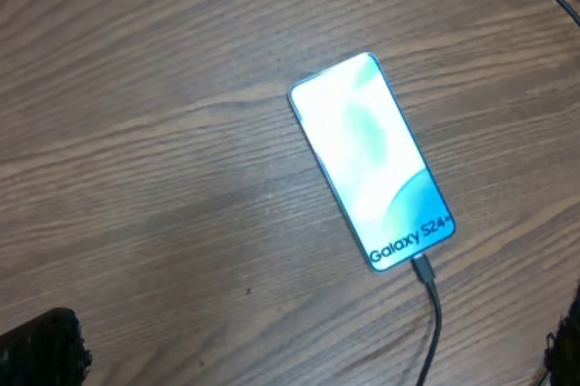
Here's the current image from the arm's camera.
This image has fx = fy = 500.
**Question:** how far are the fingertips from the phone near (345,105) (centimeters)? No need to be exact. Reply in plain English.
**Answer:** Measured from the fingertips, the phone is 30 cm away.

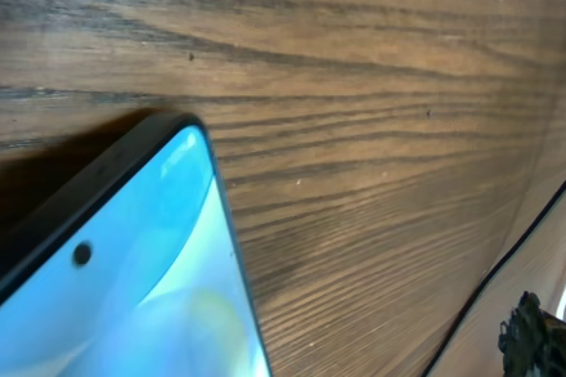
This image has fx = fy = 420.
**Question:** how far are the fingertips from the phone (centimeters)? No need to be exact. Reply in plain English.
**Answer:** Measured from the fingertips, the phone is 4 cm away.

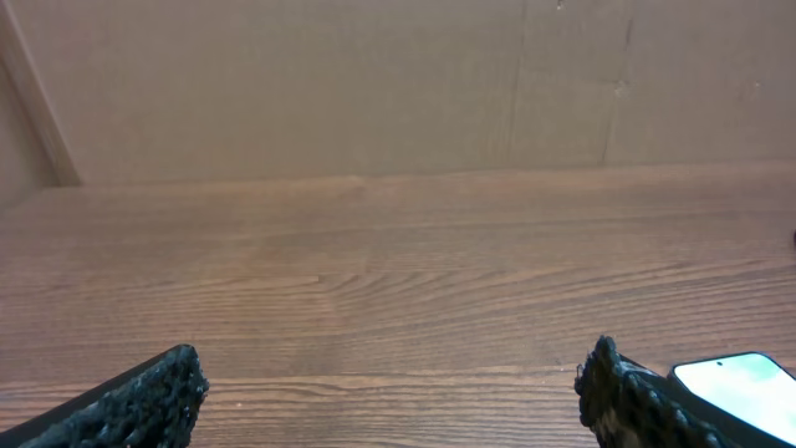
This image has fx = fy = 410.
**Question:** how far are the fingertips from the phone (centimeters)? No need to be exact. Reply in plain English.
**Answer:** Measured from the fingertips, the phone is 30 cm away.

